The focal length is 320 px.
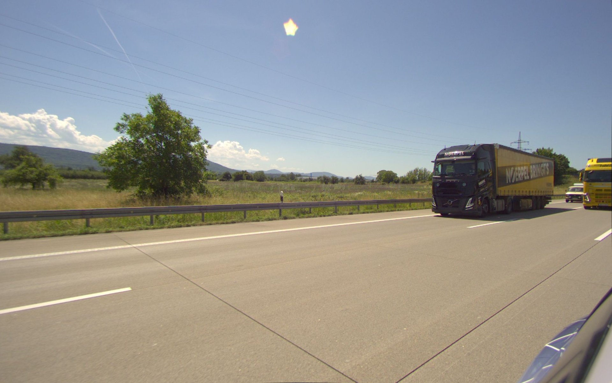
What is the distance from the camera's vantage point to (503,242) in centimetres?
854

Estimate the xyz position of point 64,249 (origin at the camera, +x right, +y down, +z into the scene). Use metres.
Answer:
(-5.63, 1.41, 7.50)

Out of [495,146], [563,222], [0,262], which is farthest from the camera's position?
[495,146]

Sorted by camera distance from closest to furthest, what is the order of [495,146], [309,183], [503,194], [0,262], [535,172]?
[0,262] < [495,146] < [503,194] < [535,172] < [309,183]

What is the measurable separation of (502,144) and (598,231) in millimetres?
8050

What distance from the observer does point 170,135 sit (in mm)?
23596

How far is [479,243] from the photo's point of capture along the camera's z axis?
8387 millimetres

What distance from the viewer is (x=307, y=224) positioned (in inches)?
505

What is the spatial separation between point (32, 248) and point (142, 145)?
16503mm

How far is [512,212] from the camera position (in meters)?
19.1

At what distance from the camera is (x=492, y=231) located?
35.1 feet

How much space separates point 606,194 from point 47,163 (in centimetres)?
5764

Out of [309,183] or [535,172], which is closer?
[535,172]

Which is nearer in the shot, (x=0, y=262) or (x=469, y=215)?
(x=0, y=262)

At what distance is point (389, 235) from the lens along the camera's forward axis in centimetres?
970

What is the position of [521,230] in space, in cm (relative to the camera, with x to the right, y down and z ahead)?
(768, 143, 1108)

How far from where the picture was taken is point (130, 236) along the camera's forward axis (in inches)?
376

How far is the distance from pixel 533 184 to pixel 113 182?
97.8 feet

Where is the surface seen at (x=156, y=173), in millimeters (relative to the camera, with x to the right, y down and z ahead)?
(-9948, -922, 21569)

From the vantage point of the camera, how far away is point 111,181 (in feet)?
74.9

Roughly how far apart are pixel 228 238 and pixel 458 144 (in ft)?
46.5

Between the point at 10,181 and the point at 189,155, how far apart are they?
2822cm

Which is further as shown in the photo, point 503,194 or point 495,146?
point 503,194
